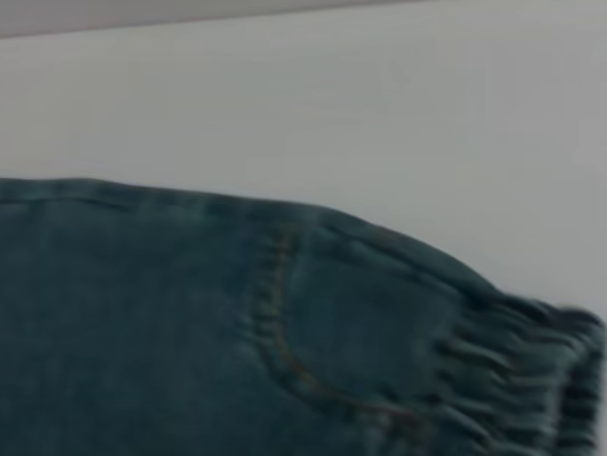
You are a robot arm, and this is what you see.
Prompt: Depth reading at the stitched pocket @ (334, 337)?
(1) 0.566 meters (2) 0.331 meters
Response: (2)

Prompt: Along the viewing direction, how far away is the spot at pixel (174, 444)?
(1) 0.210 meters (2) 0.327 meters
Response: (2)

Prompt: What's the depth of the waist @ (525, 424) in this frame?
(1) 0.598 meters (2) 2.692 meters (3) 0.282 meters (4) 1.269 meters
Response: (3)

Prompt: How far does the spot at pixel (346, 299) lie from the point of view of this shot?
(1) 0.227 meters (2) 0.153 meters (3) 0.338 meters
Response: (3)

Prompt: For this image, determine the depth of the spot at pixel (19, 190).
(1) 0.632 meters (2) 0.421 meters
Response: (2)

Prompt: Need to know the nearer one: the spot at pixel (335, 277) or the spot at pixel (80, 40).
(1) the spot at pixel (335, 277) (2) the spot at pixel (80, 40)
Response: (1)

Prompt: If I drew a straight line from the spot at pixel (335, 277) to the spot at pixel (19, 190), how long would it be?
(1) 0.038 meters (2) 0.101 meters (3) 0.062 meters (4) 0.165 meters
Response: (4)

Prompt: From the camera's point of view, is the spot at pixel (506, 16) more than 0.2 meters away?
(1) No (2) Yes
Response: (2)

